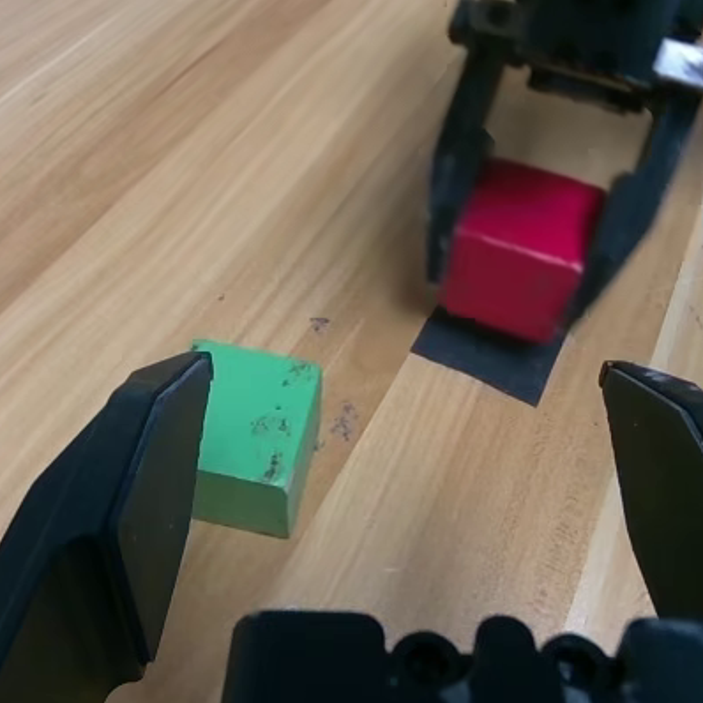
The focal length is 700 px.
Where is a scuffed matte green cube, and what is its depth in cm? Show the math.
Position in the image: (262, 415)
Edges: (248, 529), (258, 352)
Size in pixels = √((258 - 248)² + (529 - 352)²) = 177 px
Physical size ≈ 5.2 cm
Distance from the camera = focal length · physical size / size in pixels = 700 · 5.2 / 177 = 20.6 cm
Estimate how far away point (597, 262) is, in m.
0.205
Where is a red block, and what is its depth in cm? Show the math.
Position in the image: (525, 230)
Edges: (493, 326), (545, 172)
Size in pixels = √((545 - 493)² + (326 - 172)²) = 163 px
Physical size ≈ 5.2 cm
Distance from the camera = focal length · physical size / size in pixels = 700 · 5.2 / 163 = 22.3 cm
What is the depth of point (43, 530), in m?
0.074
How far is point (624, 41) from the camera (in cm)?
18.7
